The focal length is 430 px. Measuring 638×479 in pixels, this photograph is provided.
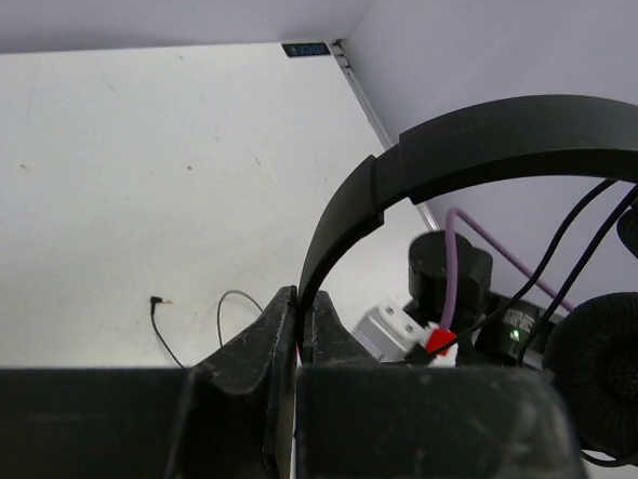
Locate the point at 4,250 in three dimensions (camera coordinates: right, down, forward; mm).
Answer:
(-367, 13, 491)

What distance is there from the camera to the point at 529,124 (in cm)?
8.2

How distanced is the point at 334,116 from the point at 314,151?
105mm

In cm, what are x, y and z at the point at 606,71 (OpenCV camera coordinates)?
(39.9, -23.3, 58.9)

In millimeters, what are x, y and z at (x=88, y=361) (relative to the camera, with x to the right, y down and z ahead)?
(-269, 142, 488)

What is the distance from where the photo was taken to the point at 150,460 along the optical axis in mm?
32

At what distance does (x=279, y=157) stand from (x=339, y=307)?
26.9cm

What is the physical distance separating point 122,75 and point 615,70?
27.78 inches

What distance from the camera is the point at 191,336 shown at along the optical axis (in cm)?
55.1

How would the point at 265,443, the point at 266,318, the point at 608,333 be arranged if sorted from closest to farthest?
the point at 265,443 < the point at 266,318 < the point at 608,333

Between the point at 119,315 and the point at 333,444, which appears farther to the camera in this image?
the point at 119,315

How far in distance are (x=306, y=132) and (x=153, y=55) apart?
0.907 ft

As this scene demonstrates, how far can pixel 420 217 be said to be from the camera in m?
0.820

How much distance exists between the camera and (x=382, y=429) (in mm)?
31

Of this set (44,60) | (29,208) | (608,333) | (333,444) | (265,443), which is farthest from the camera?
(44,60)

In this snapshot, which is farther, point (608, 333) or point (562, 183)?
point (562, 183)

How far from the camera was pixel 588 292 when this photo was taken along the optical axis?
2.271ft

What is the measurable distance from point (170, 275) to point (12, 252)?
180mm

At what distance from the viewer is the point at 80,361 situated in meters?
0.484

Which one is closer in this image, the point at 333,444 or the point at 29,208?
the point at 333,444

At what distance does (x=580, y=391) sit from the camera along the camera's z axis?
164 mm

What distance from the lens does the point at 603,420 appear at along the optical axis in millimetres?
160

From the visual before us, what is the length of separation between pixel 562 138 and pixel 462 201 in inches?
30.85
